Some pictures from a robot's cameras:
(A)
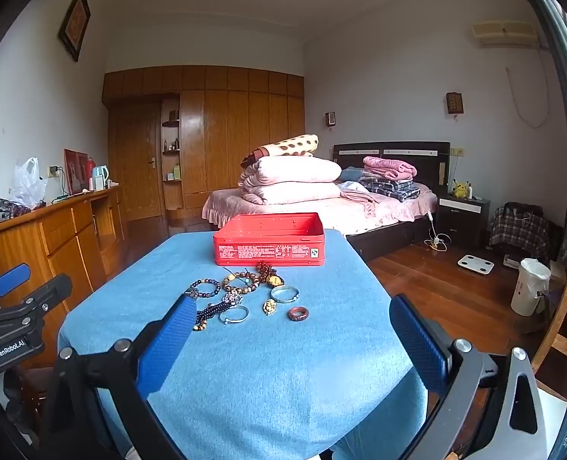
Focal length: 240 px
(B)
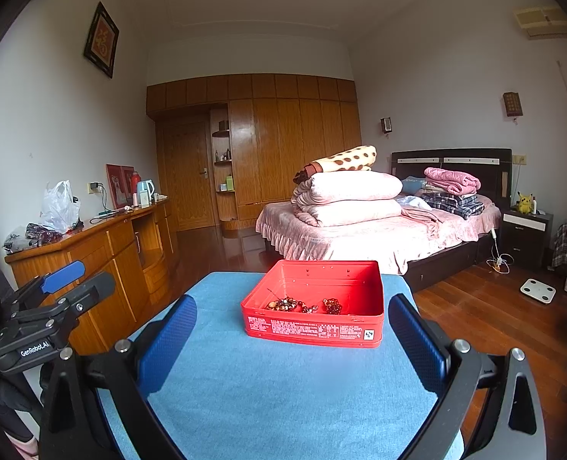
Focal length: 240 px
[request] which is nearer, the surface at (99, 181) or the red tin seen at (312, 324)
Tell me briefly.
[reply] The red tin seen at (312, 324), it seems.
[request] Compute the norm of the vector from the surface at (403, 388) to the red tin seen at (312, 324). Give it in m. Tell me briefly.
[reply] Looks like 0.18 m.
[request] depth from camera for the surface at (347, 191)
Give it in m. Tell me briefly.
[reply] I'd say 1.34 m.
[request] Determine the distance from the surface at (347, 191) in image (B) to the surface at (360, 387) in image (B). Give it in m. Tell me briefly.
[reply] ~1.20 m
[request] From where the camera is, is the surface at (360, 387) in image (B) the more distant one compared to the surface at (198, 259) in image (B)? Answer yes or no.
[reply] No.
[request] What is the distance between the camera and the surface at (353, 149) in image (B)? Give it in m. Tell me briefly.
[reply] 1.44 m, roughly.
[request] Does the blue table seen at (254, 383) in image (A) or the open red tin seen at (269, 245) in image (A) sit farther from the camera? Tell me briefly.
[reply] The open red tin, it's more distant.
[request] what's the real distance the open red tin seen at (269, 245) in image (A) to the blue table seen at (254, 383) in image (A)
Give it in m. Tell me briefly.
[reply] About 0.31 m.
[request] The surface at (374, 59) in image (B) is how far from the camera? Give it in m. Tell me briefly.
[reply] The camera is 2.98 m from the surface at (374, 59) in image (B).
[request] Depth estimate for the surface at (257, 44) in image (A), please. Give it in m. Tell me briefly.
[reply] About 3.32 m.
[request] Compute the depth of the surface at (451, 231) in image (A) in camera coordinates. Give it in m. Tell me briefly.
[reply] Roughly 1.85 m from the viewpoint.
